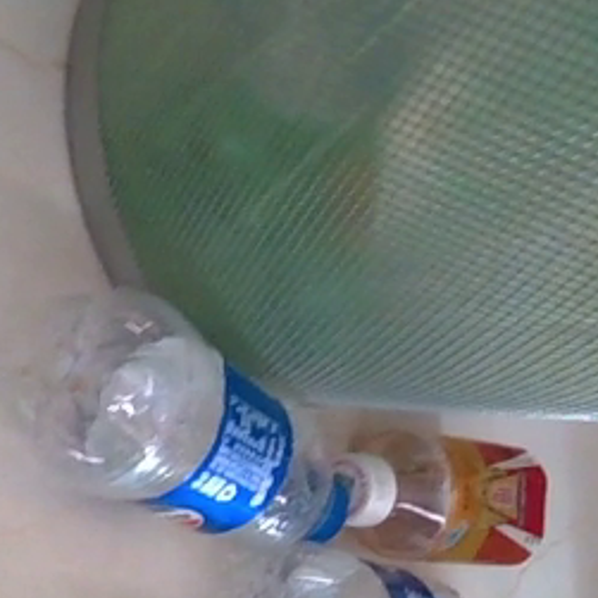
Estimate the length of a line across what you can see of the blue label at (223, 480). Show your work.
True span ≈ 4.9 cm
Opposite edges: (198, 526), (269, 396)
Span in pixels = sqrt((269 - 198)^2 + (526 - 396)^2) = 148 px
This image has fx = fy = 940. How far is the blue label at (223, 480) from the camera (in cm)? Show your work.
Distance from the camera = focal length * true span / span in pixels = 940 * 4.9 / 148 = 31.1 cm
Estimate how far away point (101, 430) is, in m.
0.27
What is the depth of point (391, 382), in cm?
30.2
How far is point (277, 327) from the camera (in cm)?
30.5
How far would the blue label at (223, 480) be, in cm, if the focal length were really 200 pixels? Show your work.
Distance from the camera = focal length * true span / span in pixels = 200 * 4.9 / 148 = 6.6 cm
